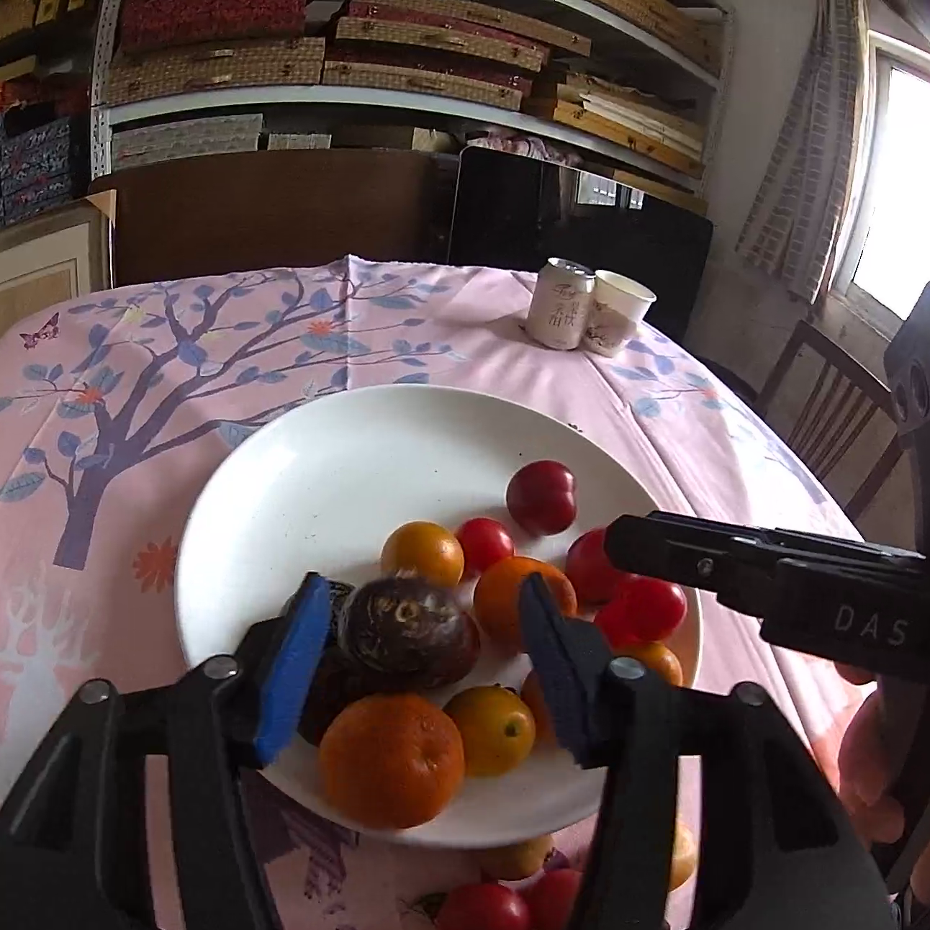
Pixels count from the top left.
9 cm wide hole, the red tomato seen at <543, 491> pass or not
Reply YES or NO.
YES.

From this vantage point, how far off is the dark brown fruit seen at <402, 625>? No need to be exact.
15 cm.

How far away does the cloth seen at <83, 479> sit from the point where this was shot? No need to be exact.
23 cm.

